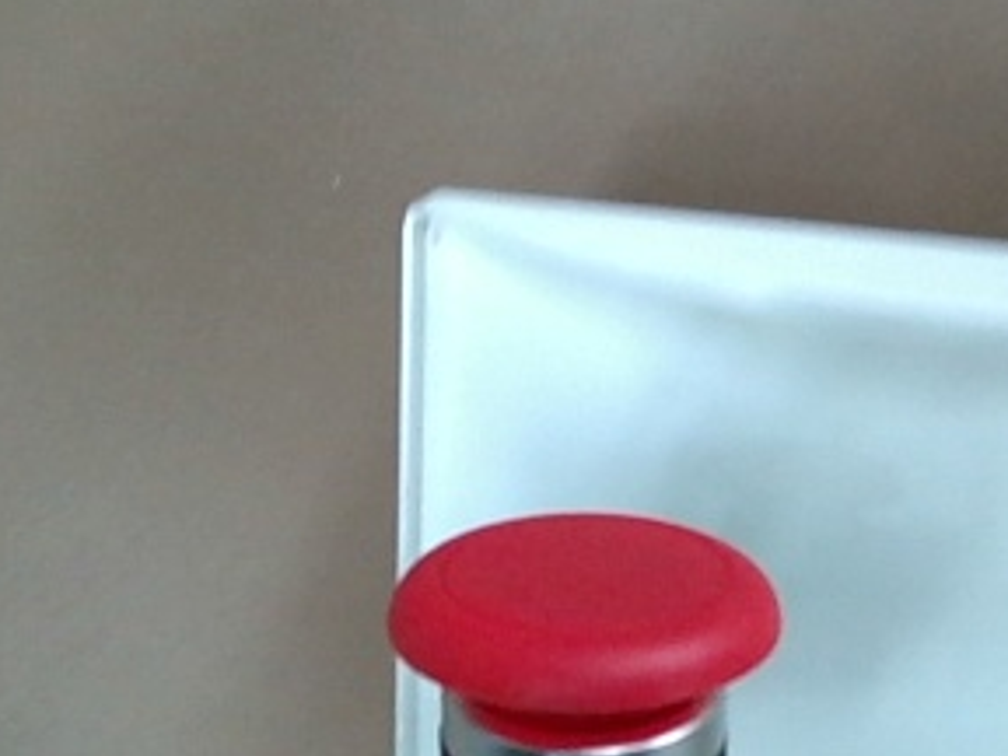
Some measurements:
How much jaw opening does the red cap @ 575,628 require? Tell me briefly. It measures about 4.0 centimeters.
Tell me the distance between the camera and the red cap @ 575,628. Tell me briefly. Close to 13.5 centimeters.
